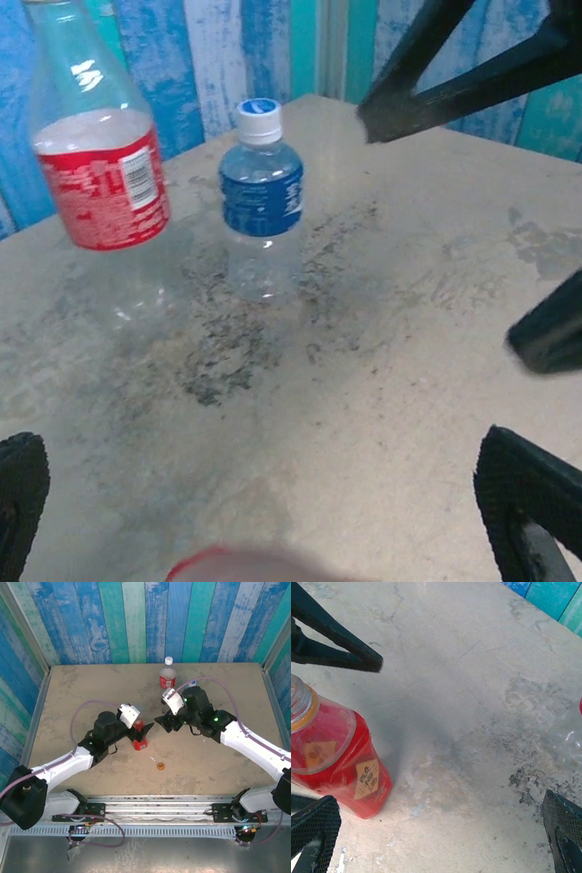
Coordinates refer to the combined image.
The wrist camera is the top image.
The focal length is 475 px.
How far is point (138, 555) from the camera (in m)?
0.260
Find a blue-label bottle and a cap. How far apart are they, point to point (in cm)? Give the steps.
Blue-label bottle: at (261, 194), depth: about 33.5 cm
Cap: at (258, 119), depth: about 31.3 cm
Offset in the image plane: about 4.6 cm
Depth offset = 33.5 - 31.3 = 2.2 cm
Distance = sqrt(offset in the image plane^2 + depth offset^2) = sqrt(4.6^2 + 2.2^2) = 5.1 cm
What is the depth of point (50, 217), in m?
0.533
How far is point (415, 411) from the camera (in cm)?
31.9
